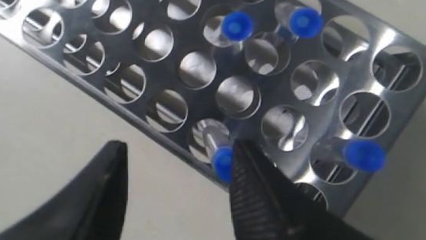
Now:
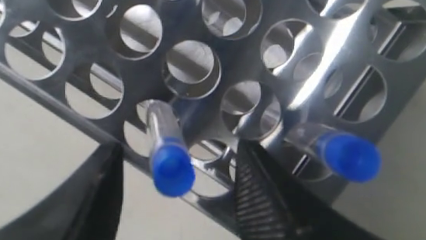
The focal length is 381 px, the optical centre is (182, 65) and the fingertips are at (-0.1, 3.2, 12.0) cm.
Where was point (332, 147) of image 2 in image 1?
[350, 150]
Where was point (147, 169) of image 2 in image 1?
[207, 173]
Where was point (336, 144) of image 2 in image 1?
[353, 147]
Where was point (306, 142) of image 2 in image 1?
[334, 154]
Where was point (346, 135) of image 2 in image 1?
[360, 141]
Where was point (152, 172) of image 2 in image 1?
[214, 175]
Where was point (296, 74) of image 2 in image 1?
[320, 103]
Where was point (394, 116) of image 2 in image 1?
[398, 132]
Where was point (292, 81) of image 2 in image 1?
[316, 107]
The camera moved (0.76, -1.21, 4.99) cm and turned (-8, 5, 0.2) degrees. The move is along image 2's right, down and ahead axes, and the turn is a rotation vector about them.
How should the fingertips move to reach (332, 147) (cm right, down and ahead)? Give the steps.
Match in image 1: (350, 150)
Lens distortion: small
With the camera's turn undone = (350, 150) rotated by (8, -5, -0.2) degrees = (309, 93)
Disparity in y = 93 − 147 = -54 px
Pixels from centre = 93 − 65 = 28 px
Depth = (focal length × move down − pixels from centre × move ahead) ÷ disparity = (381 × (-1.21) − 28 × 4.99) ÷ (-54) = (-461.01 − 139.72) ÷ (-54) = -600.73 ÷ (-54) = 11.1 cm
Right of the camera = (x − centre x) × depth ÷ focal length = (332 − 182) × 11.1 ÷ 381 = 4.4 cm
Down from the camera = (y − centre y) × depth ÷ focal length = (147 − 65) × 11.1 ÷ 381 = 2.4 cm
Offset = (right, down, depth) − fingertips = (4.4, 2.4, 11.1) − (-0.1, 3.2, 12.0) = (4.5, -0.8, -0.9) cm
Between the fingers? maybe
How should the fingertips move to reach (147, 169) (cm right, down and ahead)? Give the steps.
Match in image 1: (207, 173)
Lens distortion: small
With the camera's turn undone = (207, 173) rotated by (8, -5, -0.2) degrees = (174, 117)
Disparity in y = 117 − 169 = -52 px
Pixels from centre = 117 − 65 = 52 px
Depth = (focal length × move down − pixels from centre × move ahead) ÷ disparity = (381 × (-1.21) − 52 × 4.99) ÷ (-52) = (-461.01 − 259.48) ÷ (-52) = -720.49 ÷ (-52) = 13.9 cm
Right of the camera = (x − centre x) × depth ÷ focal length = (147 − 182) × 13.9 ÷ 381 = -1.3 cm
Down from the camera = (y − centre y) × depth ÷ focal length = (169 − 65) × 13.9 ÷ 381 = 3.8 cm
Offset = (right, down, depth) − fingertips = (-1.3, 3.8, 13.9) − (-0.1, 3.2, 12.0) = (-1.2, 0.6, 1.9) cm
Between the fingers? maybe
